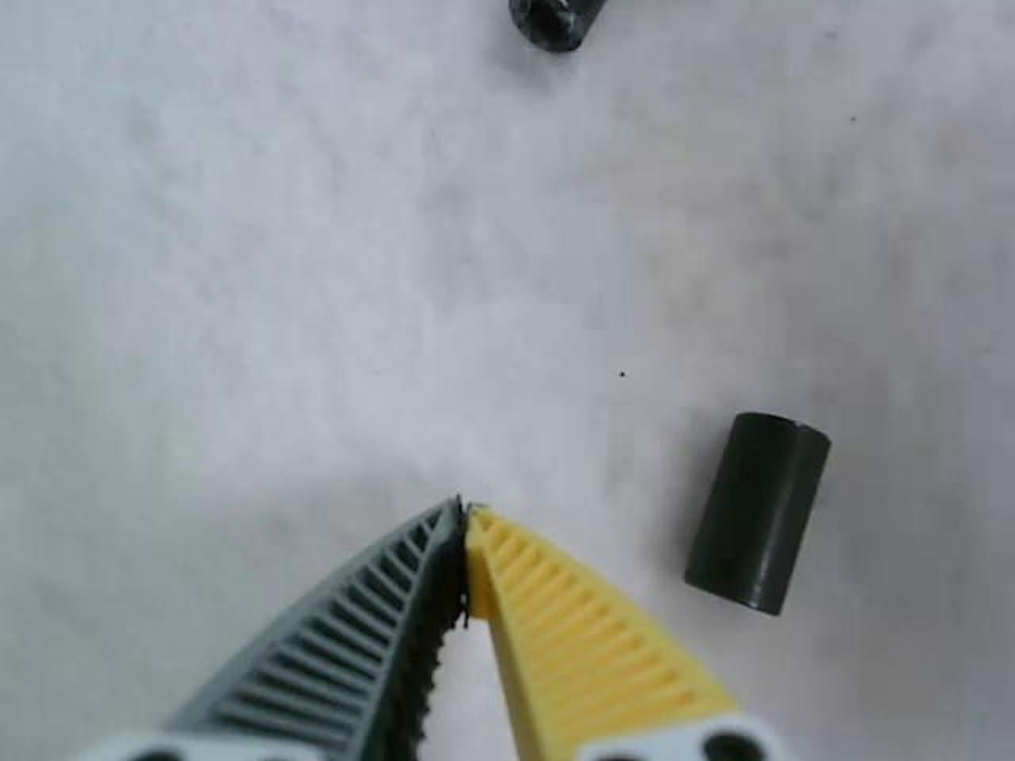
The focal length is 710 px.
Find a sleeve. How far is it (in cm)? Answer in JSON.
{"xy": [758, 512], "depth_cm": 12.8}
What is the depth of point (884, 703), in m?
0.13
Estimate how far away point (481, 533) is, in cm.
11.5
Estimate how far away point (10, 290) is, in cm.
15.2
